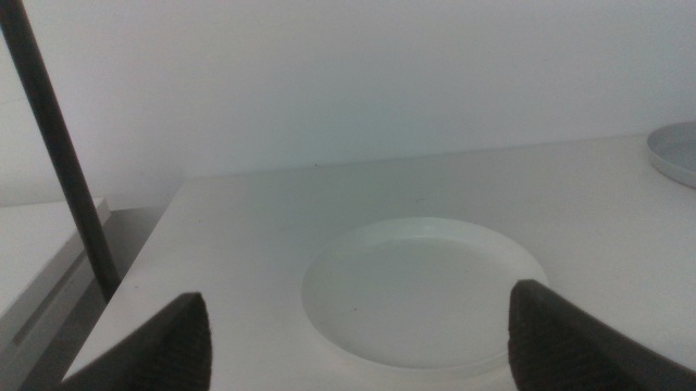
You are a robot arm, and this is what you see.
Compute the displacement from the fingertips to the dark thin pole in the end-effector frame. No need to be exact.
9 inches left / 2 inches up / 11 inches forward
